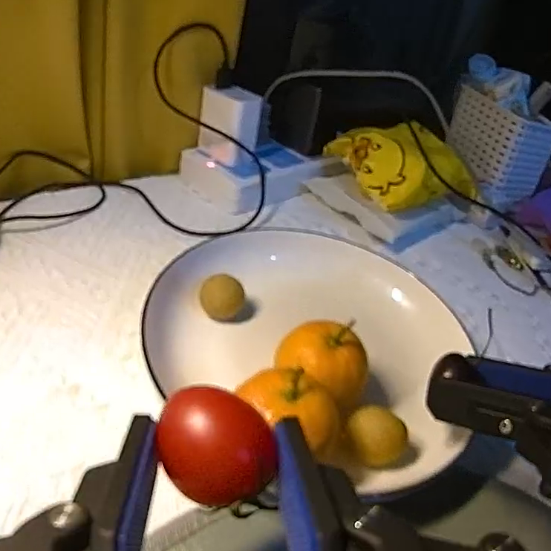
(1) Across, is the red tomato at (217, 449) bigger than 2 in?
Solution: No.
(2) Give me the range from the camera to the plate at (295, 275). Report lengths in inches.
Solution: ~10.8 in.
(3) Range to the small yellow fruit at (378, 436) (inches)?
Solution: ~7.0 in.
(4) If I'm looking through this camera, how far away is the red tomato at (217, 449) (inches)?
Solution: ~4.1 in.
